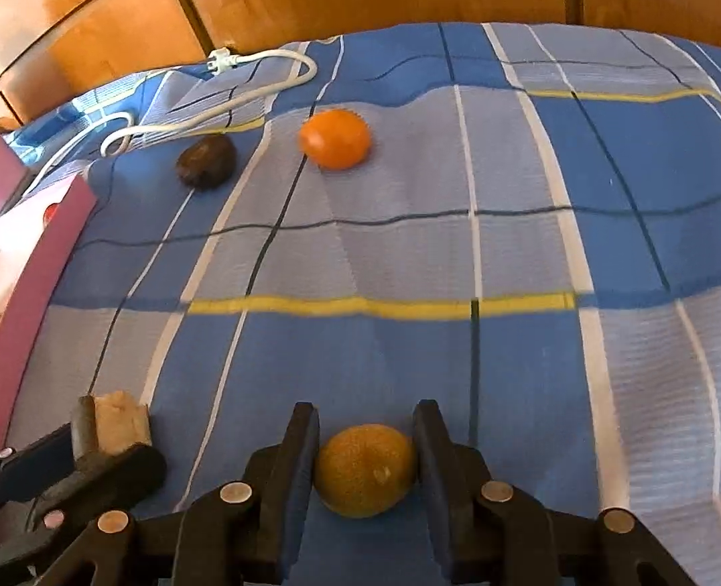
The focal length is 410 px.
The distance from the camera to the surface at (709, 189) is 14.2 cm.
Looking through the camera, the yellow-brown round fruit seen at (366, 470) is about 9.6 cm away.
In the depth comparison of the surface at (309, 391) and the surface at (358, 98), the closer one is the surface at (309, 391).
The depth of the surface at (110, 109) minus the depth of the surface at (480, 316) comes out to 27.2 cm.
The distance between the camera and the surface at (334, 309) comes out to 15.6 cm.
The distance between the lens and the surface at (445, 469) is 8.4 cm.
